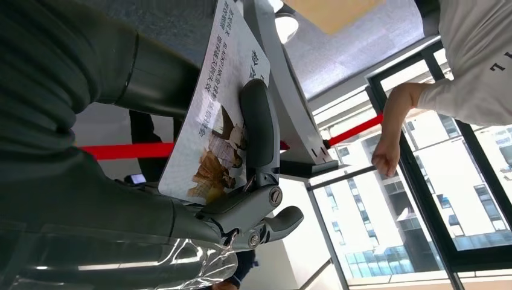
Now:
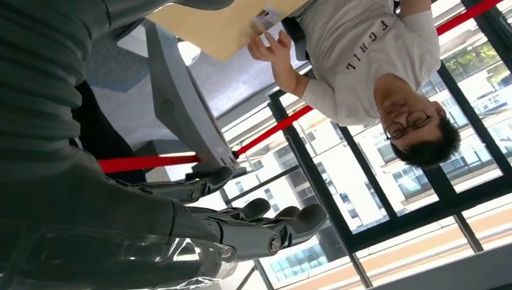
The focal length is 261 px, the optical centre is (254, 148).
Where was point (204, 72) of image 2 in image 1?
[299, 51]
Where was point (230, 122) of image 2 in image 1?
[320, 107]
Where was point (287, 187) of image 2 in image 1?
[373, 180]
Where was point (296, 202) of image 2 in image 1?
[382, 196]
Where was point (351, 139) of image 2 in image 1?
[471, 136]
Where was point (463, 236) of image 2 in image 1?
out of view
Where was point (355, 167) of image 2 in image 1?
[470, 170]
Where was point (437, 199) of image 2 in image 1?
out of view
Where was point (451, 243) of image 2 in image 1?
out of view
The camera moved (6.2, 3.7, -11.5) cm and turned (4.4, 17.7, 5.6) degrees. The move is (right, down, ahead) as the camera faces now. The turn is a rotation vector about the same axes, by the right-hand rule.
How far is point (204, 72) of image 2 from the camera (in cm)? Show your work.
Match in image 1: (299, 51)
Lens distortion: small
Without the rotation = (299, 51) rotated by (-4.4, -17.7, -5.6) degrees = (209, 73)
Shift in x = 209 − 204 = 5 px, too small to triangulate
Estimated depth ≈ 225.2 cm
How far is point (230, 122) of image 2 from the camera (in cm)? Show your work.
Match in image 1: (320, 107)
Lens distortion: small
Without the rotation = (320, 107) rotated by (-4.4, -17.7, -5.6) degrees = (235, 126)
Shift in x = 235 − 230 = 5 px, too small to triangulate
Estimated depth ≈ 346.5 cm
